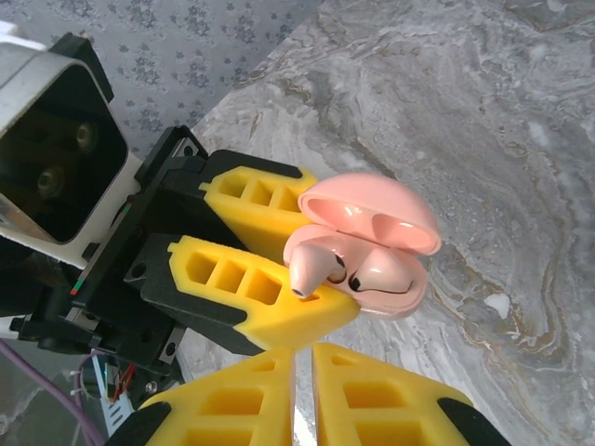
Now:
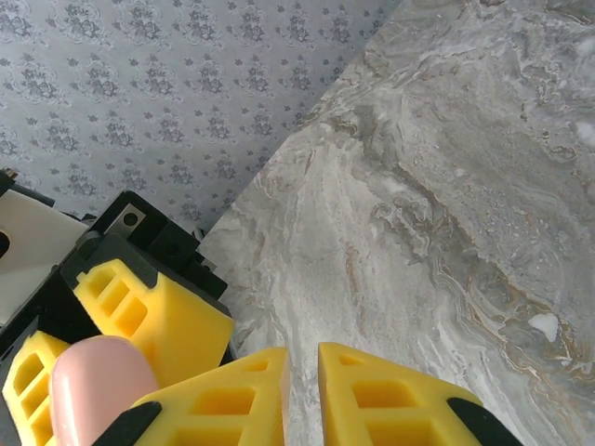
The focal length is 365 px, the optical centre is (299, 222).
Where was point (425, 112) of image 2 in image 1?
[385, 90]
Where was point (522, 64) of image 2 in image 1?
[482, 58]
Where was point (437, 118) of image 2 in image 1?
[398, 97]
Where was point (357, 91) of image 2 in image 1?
[310, 55]
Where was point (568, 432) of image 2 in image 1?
[515, 395]
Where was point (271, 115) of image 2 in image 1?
[209, 66]
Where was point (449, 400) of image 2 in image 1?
on the gripper
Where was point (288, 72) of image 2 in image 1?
[233, 19]
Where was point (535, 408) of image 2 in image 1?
[488, 377]
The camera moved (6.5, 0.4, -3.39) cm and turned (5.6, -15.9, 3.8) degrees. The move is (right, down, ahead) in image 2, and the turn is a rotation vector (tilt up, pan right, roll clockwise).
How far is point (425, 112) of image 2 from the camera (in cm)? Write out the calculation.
Match in image 1: (385, 90)
Lens distortion: small
Without the rotation = (385, 90) rotated by (-5.6, 15.9, -3.8) degrees = (489, 108)
Parallax in x = 489 − 425 = 64 px
Pixels from centre = 489 − 299 = 190 px
Depth = (focal length × move right − pixels from centre × move ahead) / parallax = (365 × 6.5 − 190 × (-3.39)) / 64 = (2372.5 − (-644.1)) / 64 = 3016.6 / 64 = 47.1 cm
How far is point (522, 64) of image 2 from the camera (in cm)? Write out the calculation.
Match in image 1: (482, 58)
Lens distortion: small
Without the rotation = (482, 58) rotated by (-5.6, 15.9, -3.8) degrees = (607, 55)
Parallax in x = 607 − 522 = 85 px
Pixels from centre = 607 − 299 = 308 px
Depth = (focal length × move right − pixels from centre × move ahead) / parallax = (365 × 6.5 − 308 × (-3.39)) / 85 = (2372.5 − (-1044.12)) / 85 = 3416.62 / 85 = 40.2 cm
